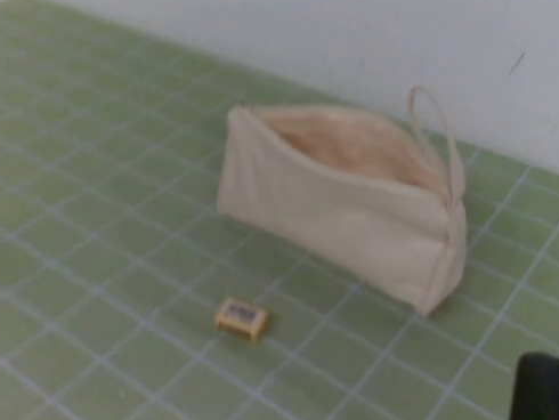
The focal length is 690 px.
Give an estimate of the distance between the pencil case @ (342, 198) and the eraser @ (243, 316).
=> 4.2 in
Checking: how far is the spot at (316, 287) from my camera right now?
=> 20.0 in
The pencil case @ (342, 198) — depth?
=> 17.8 in
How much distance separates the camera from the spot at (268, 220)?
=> 20.0 in
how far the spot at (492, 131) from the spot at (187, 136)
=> 11.2 in
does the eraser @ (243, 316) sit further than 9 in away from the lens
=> yep
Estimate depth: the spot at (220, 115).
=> 26.9 in
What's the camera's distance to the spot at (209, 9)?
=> 29.3 in
